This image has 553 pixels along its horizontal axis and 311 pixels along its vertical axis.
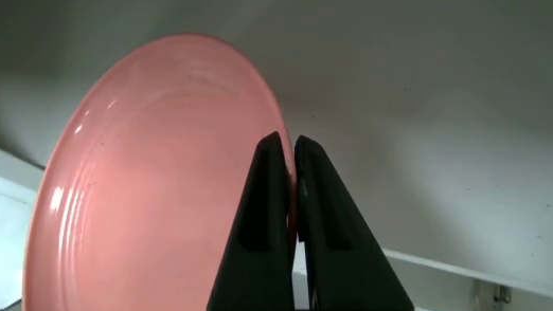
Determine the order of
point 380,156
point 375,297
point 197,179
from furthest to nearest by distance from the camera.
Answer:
point 380,156, point 197,179, point 375,297

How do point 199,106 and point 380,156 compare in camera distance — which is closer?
point 199,106

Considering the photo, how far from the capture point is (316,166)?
0.10m

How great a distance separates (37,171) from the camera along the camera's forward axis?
0.25 meters

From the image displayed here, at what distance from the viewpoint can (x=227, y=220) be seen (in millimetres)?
141

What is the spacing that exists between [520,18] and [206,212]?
0.22 meters

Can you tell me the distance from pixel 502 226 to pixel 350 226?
0.13m

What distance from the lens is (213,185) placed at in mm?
148

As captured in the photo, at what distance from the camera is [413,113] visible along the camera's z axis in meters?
0.20

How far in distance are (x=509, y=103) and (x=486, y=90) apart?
1.3 cm

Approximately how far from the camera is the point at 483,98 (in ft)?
0.65

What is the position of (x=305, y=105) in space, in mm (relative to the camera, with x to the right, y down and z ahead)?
(18, -32, 224)

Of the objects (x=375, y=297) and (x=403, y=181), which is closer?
(x=375, y=297)

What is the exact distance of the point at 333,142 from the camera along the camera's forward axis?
0.21m

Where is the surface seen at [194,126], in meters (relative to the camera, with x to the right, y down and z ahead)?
(-0.038, -0.013, 0.157)

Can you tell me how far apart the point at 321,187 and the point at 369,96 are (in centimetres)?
13.7

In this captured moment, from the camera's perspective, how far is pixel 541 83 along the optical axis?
7.71 inches

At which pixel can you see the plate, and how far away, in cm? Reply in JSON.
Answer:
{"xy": [150, 177], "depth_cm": 16.6}
